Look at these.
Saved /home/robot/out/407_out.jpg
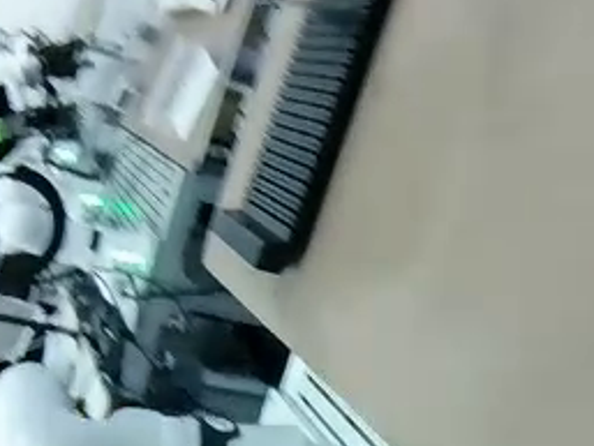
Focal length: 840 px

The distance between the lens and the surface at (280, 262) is 33.4 inches.
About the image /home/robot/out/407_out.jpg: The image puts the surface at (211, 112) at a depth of 76.9 inches.
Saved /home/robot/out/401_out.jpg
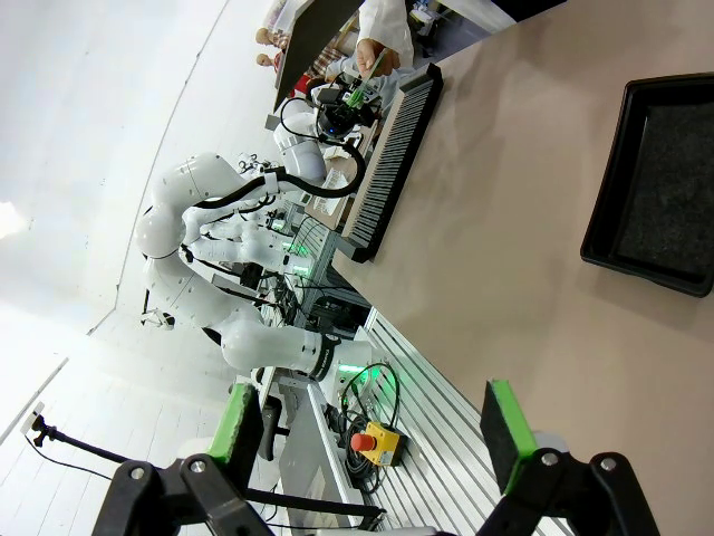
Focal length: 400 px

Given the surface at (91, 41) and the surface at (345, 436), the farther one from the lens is the surface at (91, 41).
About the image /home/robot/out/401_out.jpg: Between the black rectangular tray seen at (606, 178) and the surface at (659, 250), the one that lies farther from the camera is the black rectangular tray seen at (606, 178).
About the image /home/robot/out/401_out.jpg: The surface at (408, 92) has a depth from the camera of 37.5 inches.
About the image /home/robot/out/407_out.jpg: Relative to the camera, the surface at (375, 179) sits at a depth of 30.0 inches.
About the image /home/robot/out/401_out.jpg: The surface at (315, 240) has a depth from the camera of 90.8 inches.
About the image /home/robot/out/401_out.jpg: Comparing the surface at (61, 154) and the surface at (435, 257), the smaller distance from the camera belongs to the surface at (435, 257).
